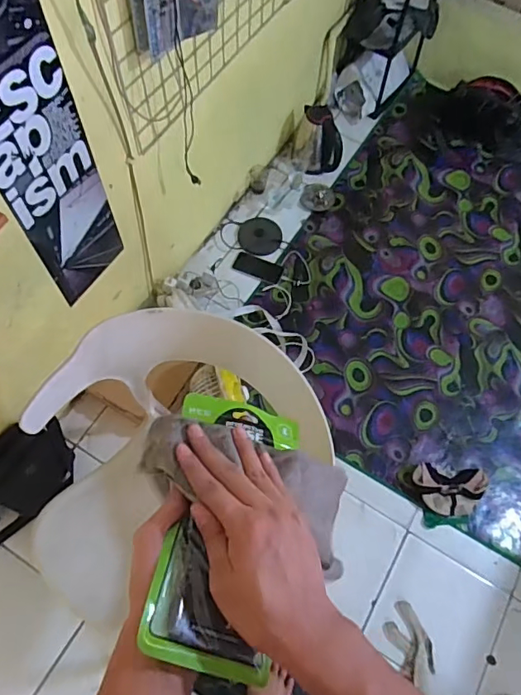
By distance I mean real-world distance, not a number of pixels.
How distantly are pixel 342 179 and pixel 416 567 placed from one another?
4.200ft

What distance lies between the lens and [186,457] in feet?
1.30

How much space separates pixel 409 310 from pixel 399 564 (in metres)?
0.75

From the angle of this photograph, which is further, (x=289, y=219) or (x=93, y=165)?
(x=289, y=219)

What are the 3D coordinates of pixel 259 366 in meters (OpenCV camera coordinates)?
(-0.002, 0.029, 0.789)

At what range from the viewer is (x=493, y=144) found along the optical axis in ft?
6.04

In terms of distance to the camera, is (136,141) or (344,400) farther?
(344,400)

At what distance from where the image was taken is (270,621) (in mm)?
326

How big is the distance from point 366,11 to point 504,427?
4.751 ft

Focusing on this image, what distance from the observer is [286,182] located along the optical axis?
5.794ft

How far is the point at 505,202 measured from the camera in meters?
1.79

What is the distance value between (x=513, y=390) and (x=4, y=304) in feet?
4.52

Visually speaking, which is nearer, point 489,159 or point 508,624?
point 508,624

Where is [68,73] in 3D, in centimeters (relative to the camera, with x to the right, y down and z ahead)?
(-31.9, -45.5, 83.9)

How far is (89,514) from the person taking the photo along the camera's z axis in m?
0.93

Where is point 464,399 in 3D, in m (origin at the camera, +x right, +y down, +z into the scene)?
(0.605, 0.153, 1.501)

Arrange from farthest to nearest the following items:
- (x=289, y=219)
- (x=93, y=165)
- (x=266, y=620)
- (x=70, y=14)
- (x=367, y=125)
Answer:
(x=367, y=125), (x=289, y=219), (x=93, y=165), (x=70, y=14), (x=266, y=620)

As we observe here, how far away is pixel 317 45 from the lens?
1.67 m

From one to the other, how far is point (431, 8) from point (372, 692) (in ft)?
6.63

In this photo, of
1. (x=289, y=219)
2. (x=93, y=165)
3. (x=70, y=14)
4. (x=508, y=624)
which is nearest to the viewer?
(x=70, y=14)

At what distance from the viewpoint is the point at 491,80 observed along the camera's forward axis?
1802mm

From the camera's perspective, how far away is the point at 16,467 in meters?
1.18

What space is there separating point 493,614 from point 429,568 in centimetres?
18.5
